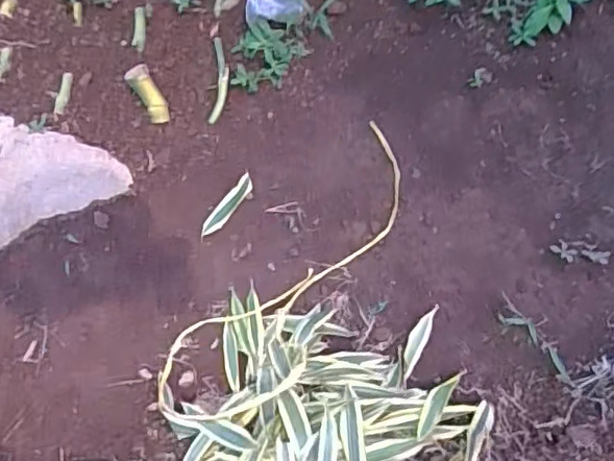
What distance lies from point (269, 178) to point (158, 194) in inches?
6.07

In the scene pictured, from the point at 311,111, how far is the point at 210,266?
11.26 inches

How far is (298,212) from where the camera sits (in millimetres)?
847

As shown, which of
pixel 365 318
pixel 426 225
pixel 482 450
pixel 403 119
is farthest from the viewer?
pixel 403 119

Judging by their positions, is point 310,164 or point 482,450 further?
point 310,164

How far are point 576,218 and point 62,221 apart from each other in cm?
67.3

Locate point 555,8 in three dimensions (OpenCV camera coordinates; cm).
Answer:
(37.7, -33.7, 96.3)

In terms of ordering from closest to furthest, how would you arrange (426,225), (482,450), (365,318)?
1. (482,450)
2. (365,318)
3. (426,225)

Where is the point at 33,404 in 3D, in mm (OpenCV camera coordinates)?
(-308, 196, 715)

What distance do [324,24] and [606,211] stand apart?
19.58 inches

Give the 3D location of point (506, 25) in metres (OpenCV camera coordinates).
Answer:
(0.315, -0.324, 1.001)

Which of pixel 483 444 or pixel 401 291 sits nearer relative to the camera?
pixel 483 444

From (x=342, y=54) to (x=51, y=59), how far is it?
1.482 ft

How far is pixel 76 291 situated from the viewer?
814 mm

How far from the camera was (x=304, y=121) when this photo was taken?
0.93 meters

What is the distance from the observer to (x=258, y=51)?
95.4 cm

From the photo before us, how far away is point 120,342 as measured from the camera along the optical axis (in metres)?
0.76

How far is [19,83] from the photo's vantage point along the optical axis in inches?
37.90

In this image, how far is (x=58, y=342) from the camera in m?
0.77

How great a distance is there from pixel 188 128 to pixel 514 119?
47.5cm

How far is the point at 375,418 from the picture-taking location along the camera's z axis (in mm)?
639

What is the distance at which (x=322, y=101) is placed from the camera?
3.110 feet

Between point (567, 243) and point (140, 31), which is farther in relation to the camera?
point (140, 31)
